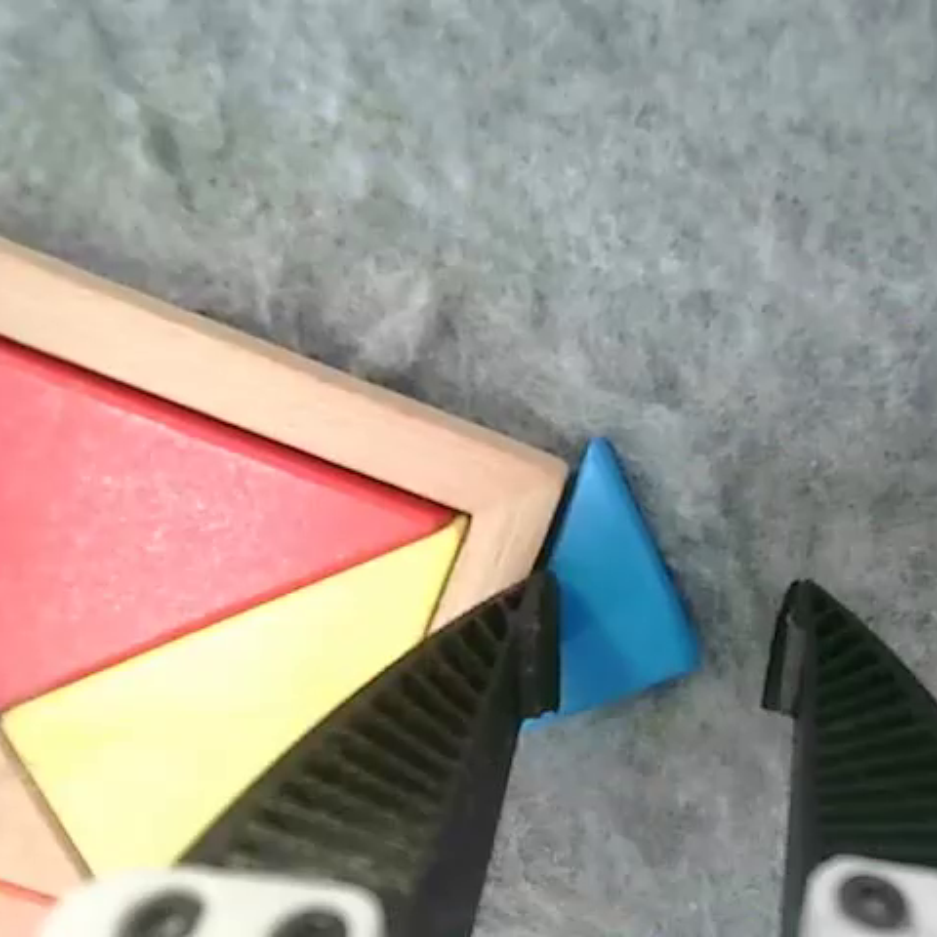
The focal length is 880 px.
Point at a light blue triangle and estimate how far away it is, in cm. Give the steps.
Location: (611, 590)
Endpoints: (557, 582), (683, 600)
Size in pixels = √((683 − 557)² + (600 − 582)²) = 127 px
True size ≈ 1.7 cm
Distance from the camera = focal length × true size ÷ size in pixels = 880 × 1.7 ÷ 127 = 11.8 cm
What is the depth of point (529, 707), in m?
0.111
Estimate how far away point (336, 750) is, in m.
0.092
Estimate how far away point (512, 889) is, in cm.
13.7
